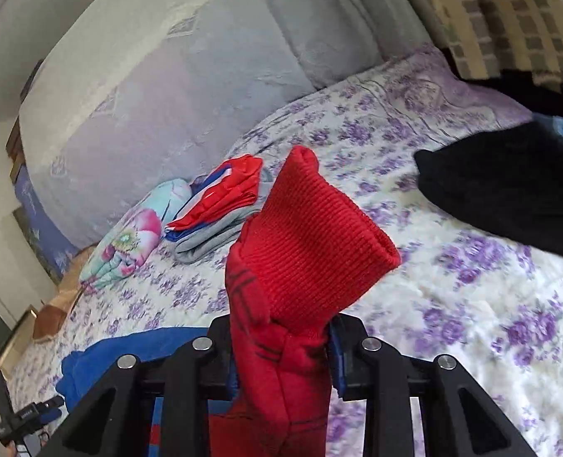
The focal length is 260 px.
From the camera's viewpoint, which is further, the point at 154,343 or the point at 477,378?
the point at 154,343

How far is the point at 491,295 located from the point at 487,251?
4.7cm

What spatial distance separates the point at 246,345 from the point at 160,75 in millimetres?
978

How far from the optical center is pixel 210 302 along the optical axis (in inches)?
13.38

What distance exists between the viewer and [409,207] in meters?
0.290

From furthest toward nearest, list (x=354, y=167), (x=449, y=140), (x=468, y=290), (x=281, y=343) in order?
(x=354, y=167) > (x=449, y=140) > (x=468, y=290) > (x=281, y=343)

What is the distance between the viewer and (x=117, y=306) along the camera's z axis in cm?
49.0

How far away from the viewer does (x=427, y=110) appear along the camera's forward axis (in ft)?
1.604

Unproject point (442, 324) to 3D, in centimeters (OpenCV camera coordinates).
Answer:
(11.7, 7.0, 14.9)

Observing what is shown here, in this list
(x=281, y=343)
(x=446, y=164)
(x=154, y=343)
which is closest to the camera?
(x=281, y=343)

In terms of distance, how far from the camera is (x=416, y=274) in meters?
0.202

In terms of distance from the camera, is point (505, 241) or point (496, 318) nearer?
point (496, 318)

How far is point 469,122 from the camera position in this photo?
1.246 ft

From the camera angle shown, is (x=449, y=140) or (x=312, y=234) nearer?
(x=312, y=234)

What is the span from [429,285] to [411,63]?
664mm

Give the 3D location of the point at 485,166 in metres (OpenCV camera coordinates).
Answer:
(0.223, -0.070, 0.209)

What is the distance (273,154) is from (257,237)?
645 millimetres

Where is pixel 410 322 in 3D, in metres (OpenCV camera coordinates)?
(0.098, 0.072, 0.169)

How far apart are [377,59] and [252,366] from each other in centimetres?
85.6

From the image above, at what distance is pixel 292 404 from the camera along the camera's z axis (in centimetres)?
8.4

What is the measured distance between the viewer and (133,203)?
99.5 centimetres

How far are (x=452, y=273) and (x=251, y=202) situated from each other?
14.59 inches

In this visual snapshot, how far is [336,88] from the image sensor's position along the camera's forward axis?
0.664 meters
